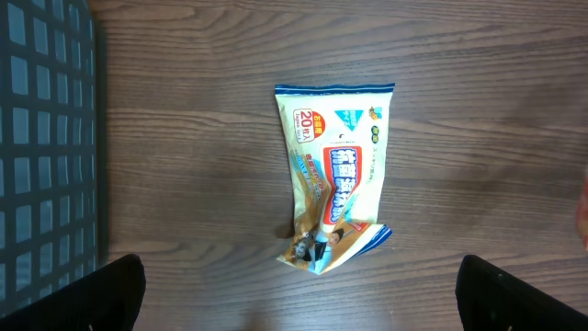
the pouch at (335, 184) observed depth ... 12 inches.
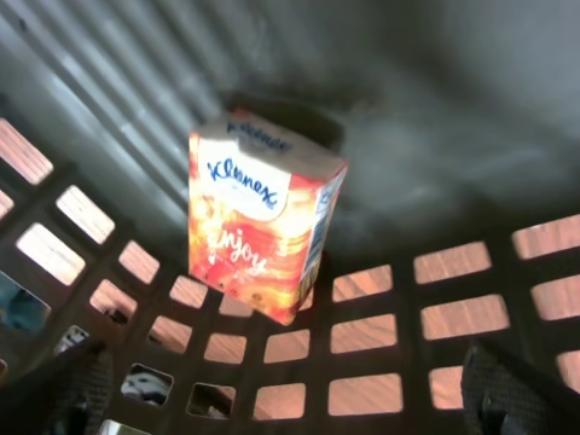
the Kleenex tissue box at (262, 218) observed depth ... 5 inches.
